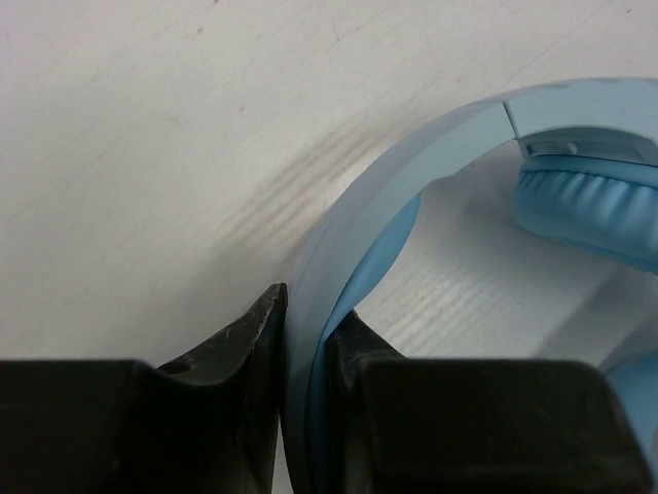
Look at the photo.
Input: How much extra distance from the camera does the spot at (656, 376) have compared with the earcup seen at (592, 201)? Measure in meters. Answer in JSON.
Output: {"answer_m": 0.051}
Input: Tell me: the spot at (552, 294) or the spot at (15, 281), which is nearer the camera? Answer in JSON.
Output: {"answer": "spot at (15, 281)"}
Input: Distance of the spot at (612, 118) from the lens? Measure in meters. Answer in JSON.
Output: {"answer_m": 0.096}
